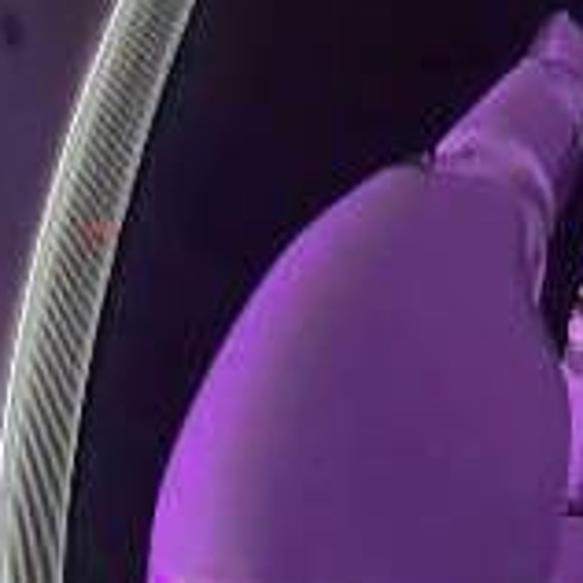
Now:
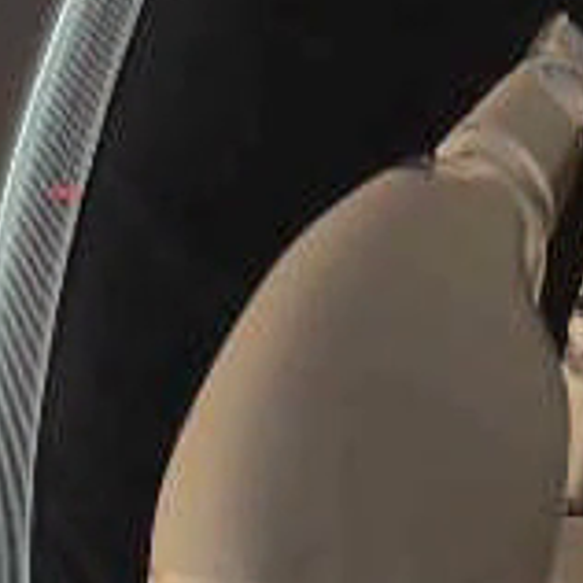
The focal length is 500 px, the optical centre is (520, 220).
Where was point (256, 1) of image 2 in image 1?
[293, 41]
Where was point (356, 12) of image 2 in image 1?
[395, 53]
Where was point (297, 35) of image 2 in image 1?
[335, 75]
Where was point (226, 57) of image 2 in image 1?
[263, 97]
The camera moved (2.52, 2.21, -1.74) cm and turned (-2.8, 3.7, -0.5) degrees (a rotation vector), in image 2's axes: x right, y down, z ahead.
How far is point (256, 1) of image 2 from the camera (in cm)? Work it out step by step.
Match in image 1: (293, 41)
Lens distortion: too large to triangulate
Depth by eye ≈ 117.7 cm
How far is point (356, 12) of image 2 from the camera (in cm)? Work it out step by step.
Match in image 1: (395, 53)
Lens distortion: too large to triangulate
Depth by eye ≈ 103.2 cm
